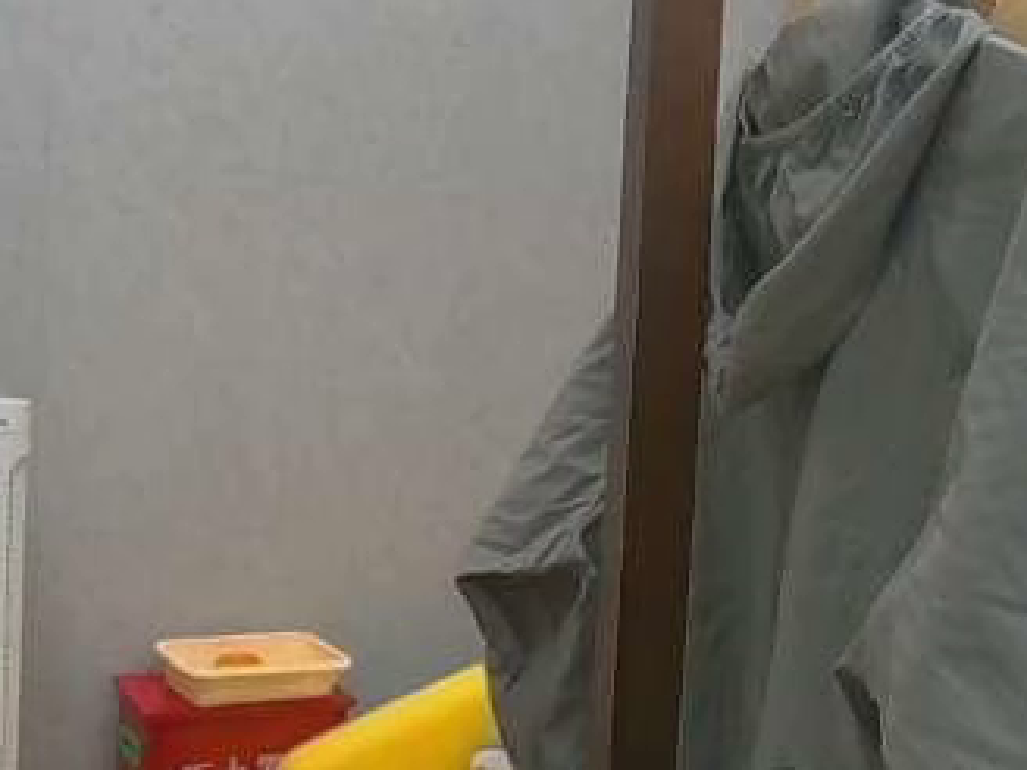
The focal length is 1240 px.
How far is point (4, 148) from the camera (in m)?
1.89
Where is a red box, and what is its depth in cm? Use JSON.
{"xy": [173, 737], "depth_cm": 186.3}
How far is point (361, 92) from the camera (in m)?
2.15
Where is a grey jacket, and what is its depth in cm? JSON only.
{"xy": [915, 571], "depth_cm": 42.7}
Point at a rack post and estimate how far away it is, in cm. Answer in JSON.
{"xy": [674, 277], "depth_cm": 60.9}
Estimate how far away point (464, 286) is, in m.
2.30
